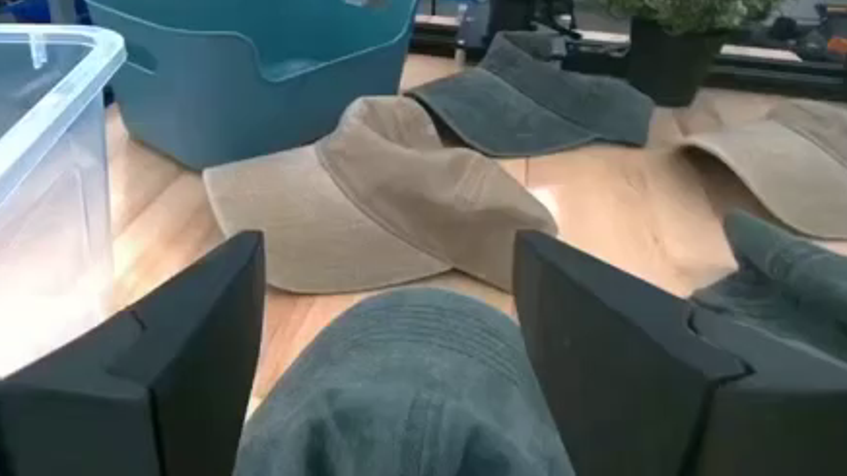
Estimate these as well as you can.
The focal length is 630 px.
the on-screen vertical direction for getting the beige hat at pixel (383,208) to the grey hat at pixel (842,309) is down
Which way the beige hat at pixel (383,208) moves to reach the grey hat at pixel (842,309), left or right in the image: right.
